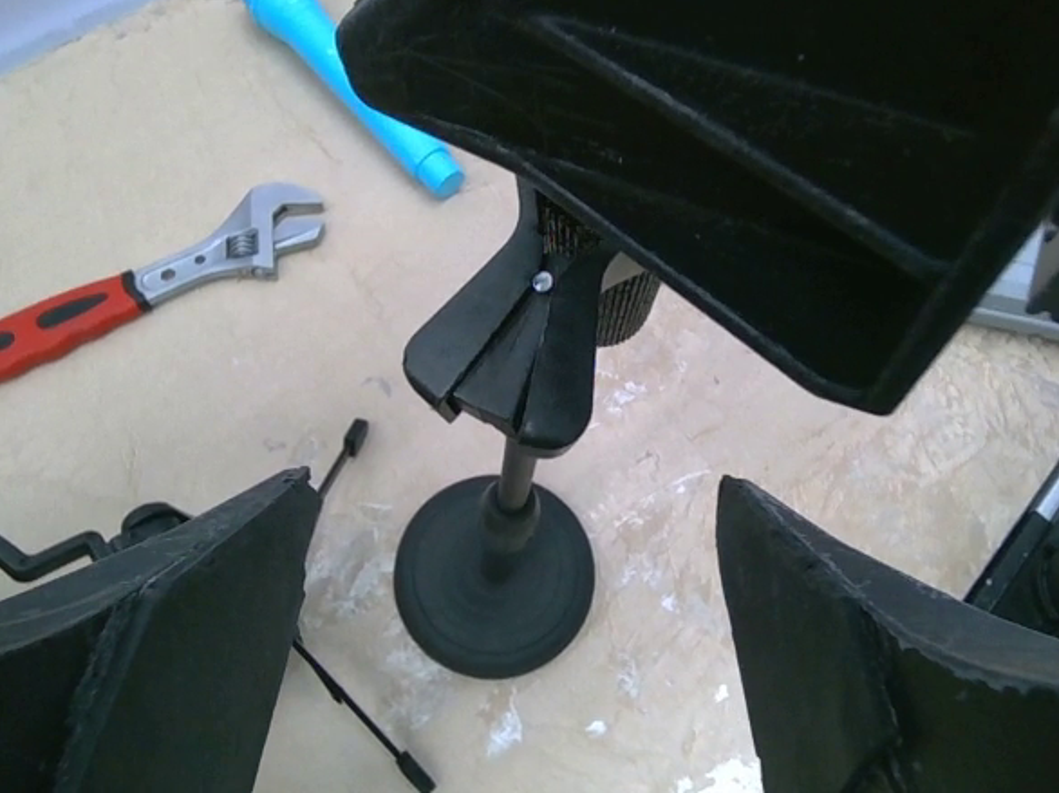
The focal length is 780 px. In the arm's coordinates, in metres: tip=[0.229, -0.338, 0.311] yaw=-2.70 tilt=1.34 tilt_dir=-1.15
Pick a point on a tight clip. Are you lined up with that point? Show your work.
Tight clip: pixel (512, 351)
Where the gripper would land if lowered vertically: (493, 678)
Gap right in the picture ≈ -0.001 m
Gap up in the picture ≈ 0.027 m
Picture right, in the arm's axes = (cos(yaw), sin(yaw)) = (cos(-2.70), sin(-2.70)) = (-0.904, -0.427)
Picture up, in the arm's axes = (-sin(yaw), cos(yaw)) = (0.427, -0.904)
Move = gap right * picture right + gap up * picture up = -0.001 * (-0.904, -0.427) + 0.027 * (0.427, -0.904) = (0.012, -0.024) m
New position = tip + move = (0.229, -0.338) + (0.012, -0.024) = (0.241, -0.362) m
Length of the move = sqrt(0.012^2 + (-0.024)^2) = 0.027 m
Lined up (within 0.02 m)? 0.027 >= 0.02, so no
